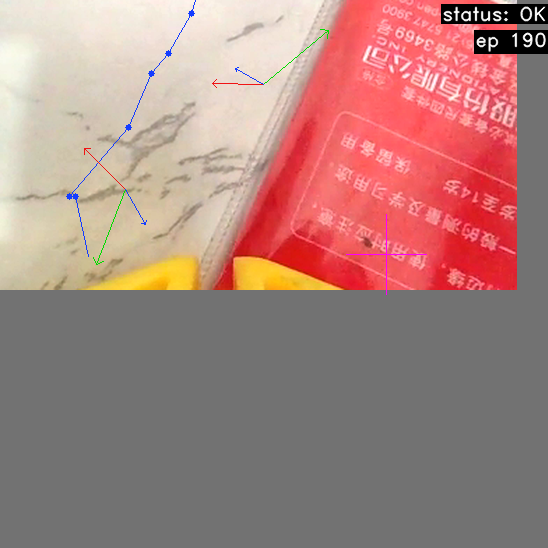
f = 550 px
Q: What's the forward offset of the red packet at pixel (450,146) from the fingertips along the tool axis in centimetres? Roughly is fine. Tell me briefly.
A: Close to 2 cm.
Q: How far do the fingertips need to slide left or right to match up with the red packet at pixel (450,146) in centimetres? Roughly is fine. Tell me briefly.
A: Estimate: 4 cm to the right.
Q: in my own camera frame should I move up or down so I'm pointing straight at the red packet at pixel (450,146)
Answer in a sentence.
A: It has to go up to point at the red packet at pixel (450,146).
